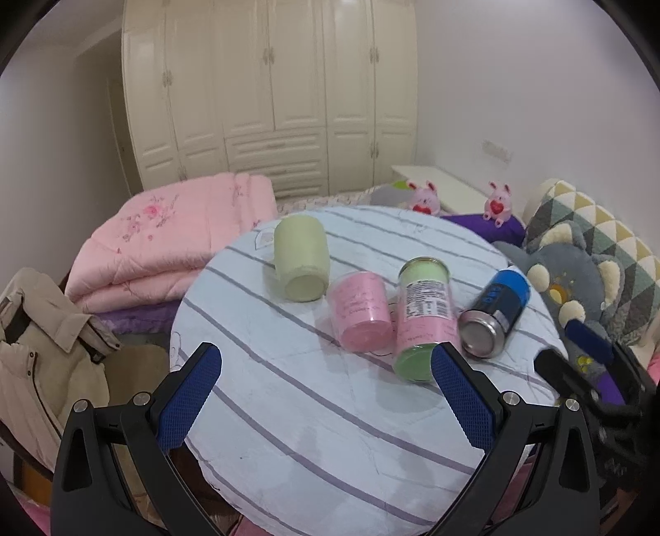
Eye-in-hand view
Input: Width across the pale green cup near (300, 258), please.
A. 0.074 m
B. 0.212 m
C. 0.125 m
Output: A
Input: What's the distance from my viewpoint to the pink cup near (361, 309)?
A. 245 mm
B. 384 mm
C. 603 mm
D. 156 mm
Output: A
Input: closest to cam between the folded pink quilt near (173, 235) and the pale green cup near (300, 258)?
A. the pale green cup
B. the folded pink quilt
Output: A
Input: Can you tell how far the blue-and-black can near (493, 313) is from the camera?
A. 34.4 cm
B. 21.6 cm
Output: B
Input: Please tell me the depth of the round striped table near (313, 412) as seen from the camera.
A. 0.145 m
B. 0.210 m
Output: B
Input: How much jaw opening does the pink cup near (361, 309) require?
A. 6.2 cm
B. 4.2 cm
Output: A
